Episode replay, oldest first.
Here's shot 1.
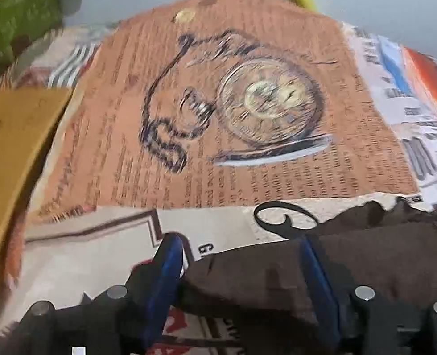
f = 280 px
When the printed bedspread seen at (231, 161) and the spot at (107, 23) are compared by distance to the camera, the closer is the printed bedspread seen at (231, 161).
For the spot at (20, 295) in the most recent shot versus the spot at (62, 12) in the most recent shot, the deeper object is the spot at (62, 12) in the most recent shot.
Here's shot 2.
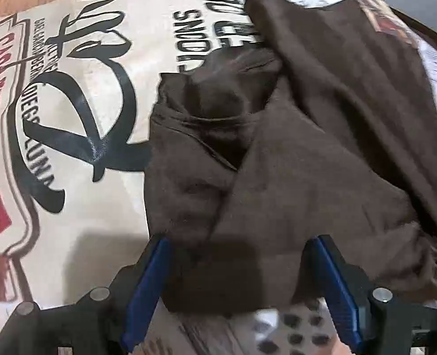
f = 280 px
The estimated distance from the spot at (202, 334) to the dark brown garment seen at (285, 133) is 10.4 cm.
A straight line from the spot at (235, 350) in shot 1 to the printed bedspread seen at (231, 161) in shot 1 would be 18.2 cm long.
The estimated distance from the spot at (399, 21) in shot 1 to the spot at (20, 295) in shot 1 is 156.1 cm.
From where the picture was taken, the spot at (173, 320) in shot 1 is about 18.8 cm away.
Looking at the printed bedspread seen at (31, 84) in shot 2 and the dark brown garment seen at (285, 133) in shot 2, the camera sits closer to the dark brown garment.
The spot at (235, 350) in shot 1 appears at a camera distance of 16.6 cm.
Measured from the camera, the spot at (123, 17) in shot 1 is 111.8 cm away.
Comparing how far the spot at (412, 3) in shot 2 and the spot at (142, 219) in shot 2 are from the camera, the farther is the spot at (412, 3) in shot 2.
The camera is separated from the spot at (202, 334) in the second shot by 11.5 cm.
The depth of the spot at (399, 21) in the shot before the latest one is 95.5 cm.
